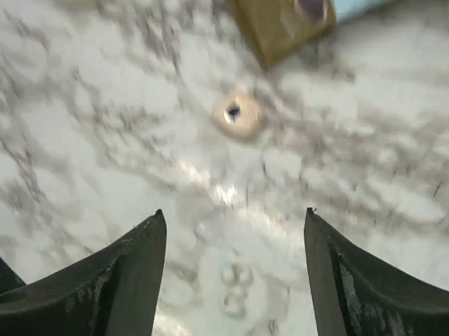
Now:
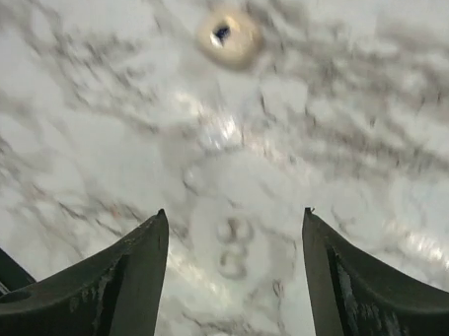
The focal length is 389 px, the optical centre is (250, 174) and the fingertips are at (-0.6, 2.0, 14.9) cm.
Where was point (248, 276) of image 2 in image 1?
[248, 315]
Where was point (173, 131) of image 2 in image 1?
[188, 189]
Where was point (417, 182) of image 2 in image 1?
[391, 239]
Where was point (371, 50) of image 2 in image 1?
[353, 130]
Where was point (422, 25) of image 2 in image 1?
[393, 112]
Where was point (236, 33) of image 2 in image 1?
[244, 112]
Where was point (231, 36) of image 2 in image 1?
[240, 115]
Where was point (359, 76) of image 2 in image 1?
[343, 150]
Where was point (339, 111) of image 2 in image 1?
[327, 178]
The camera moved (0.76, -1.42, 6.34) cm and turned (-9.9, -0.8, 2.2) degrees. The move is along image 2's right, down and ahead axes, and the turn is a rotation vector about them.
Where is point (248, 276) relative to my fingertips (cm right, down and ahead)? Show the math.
Same point in image 1: (248, 315)
Lens distortion: small
With the camera's turn undone = (248, 315) rotated by (9.9, 0.8, -2.2) degrees = (257, 243)
Parallax in y = 243 - 276 = -33 px
Pixels from centre = 243 - 174 = 69 px
Depth = (focal length × move down - pixels from centre × move ahead) / parallax = (389 × (-1.42) - 69 × 6.34) / (-33) = (-552.38 - 437.46) / (-33) = -989.84 / (-33) = 30.0 cm
Right of the camera = (x - centre x) × depth / focal length = (248 - 250) × 30.0 / 389 = -0.2 cm
Down from the camera = (y - centre y) × depth / focal length = (276 - 174) × 30.0 / 389 = 7.9 cm
From the fingertips = (right, down, depth) - fingertips = (-0.2, 7.9, 30.0) - (-0.6, 2.0, 14.9) = (0.4, 5.9, 15.1) cm
Is that point where the fingertips would close? no
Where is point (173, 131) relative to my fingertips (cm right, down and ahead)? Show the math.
Same point in image 1: (188, 189)
Lens distortion: small
With the camera's turn undone = (188, 189) rotated by (9.9, 0.8, -2.2) degrees = (192, 124)
Parallax in x = 192 - 173 = 19 px
Pixels from centre = 192 - 250 = -58 px
Depth = (focal length × move right - pixels from centre × move ahead) / parallax = (389 × 0.76 - (-58) × 6.34) / 19 = (295.64 - (-367.72)) / 19 = 663.36 / 19 = 34.9 cm
Right of the camera = (x - centre x) × depth / focal length = (173 - 250) × 34.9 / 389 = -6.9 cm
Down from the camera = (y - centre y) × depth / focal length = (131 - 174) × 34.9 / 389 = -3.9 cm
From the fingertips = (right, down, depth) - fingertips = (-6.9, -3.9, 34.9) - (-0.6, 2.0, 14.9) = (-6.3, -5.9, 20.0) cm
Is that point where the fingertips would close? no
